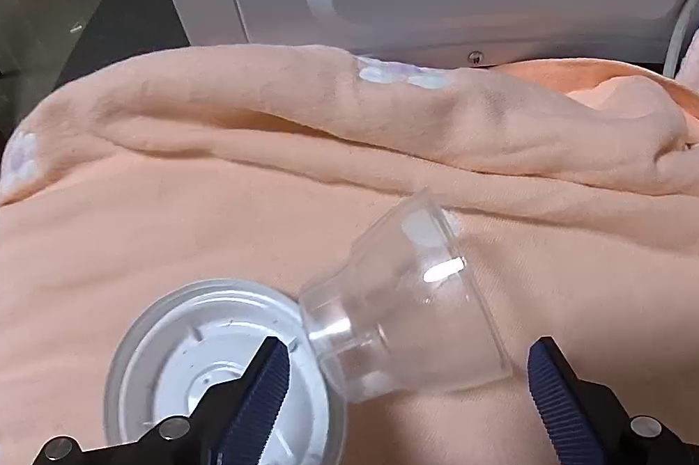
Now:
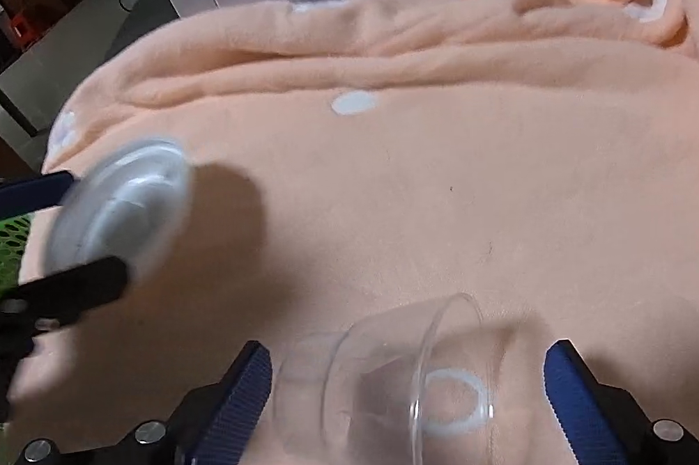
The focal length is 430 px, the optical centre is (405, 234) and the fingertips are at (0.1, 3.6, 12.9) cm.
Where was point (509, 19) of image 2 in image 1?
[646, 169]
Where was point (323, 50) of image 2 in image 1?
[398, 147]
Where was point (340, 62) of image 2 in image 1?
[422, 172]
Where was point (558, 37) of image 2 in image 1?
[681, 195]
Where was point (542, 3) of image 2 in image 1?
[672, 146]
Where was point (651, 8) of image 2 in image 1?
out of view
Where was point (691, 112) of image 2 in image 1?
out of view
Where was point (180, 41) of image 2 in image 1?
[190, 84]
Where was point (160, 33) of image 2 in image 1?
[161, 61]
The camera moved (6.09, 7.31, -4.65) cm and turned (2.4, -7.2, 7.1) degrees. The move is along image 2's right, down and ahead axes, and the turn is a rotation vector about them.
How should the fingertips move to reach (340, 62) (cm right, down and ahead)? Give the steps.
Match in image 1: (422, 172)
Lens distortion: small
Without the rotation = (422, 172) rotated by (-2.4, 7.2, -7.1) degrees = (470, 185)
Shift in x = 470 − 340 = 130 px
Pixels from centre = 470 − 405 = 65 px
Depth = (focal length × move right − pixels from centre × move ahead) ÷ shift = (430 × 6.09 − 65 × (-4.65)) ÷ 130 = (2618.7 − (-302.25)) ÷ 130 = 2920.95 ÷ 130 = 22.5 cm
Right of the camera ≈ -3.6 cm
Down from the camera ≈ -9.6 cm
From the fingertips = (right, down, depth) − fingertips = (-3.6, -9.6, 22.5) − (0.1, 3.6, 12.9) = (-3.7, -13.2, 9.6) cm
Between the fingers? no
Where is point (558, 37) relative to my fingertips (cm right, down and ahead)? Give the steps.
Match in image 1: (681, 195)
Lens distortion: too large to triangulate
Depth by eye ≈ 19.2 cm
Right of the camera ≈ 7.8 cm
Down from the camera ≈ -10.0 cm
From the fingertips = (right, down, depth) − fingertips = (7.8, -10.0, 19.2) − (0.1, 3.6, 12.9) = (7.7, -13.6, 6.3) cm
Between the fingers? no
